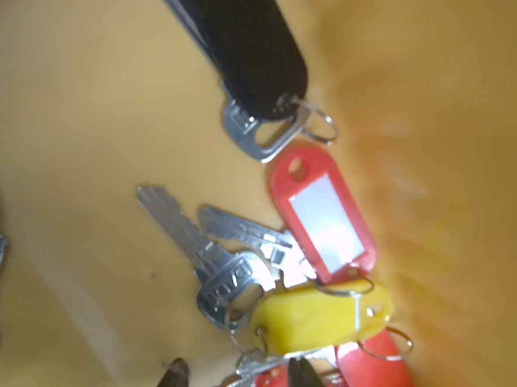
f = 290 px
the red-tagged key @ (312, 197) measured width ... 0.022 meters
